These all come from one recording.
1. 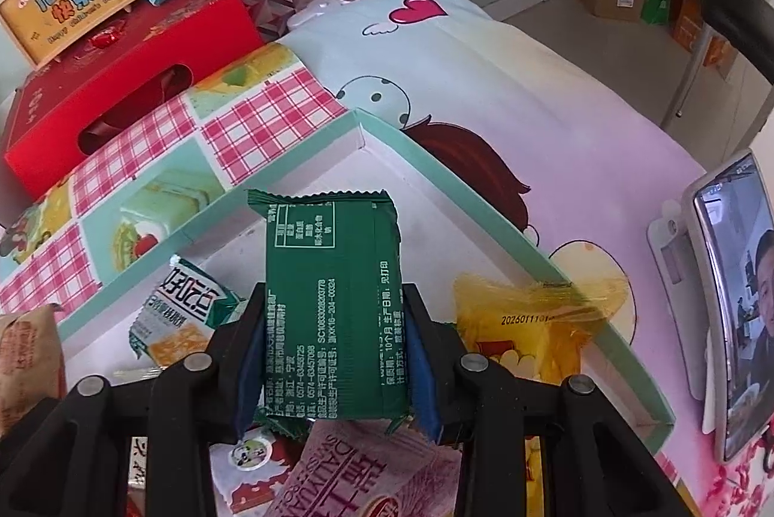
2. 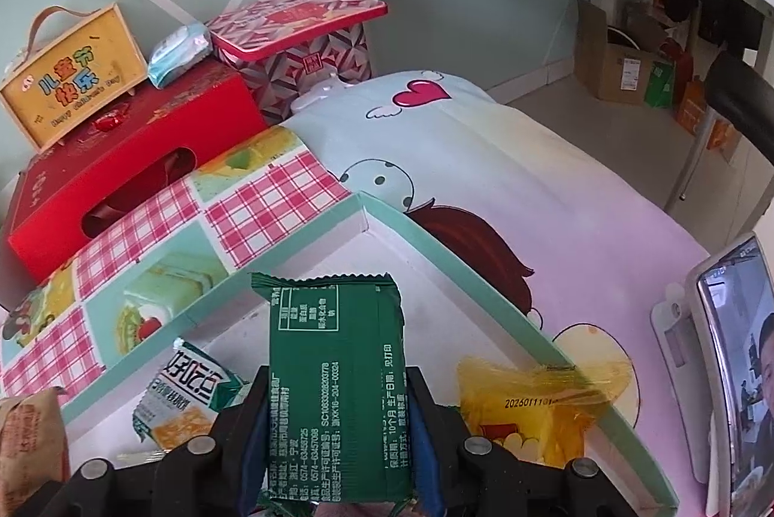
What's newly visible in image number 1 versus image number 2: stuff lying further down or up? down
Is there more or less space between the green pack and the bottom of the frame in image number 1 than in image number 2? more
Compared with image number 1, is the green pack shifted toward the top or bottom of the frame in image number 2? bottom
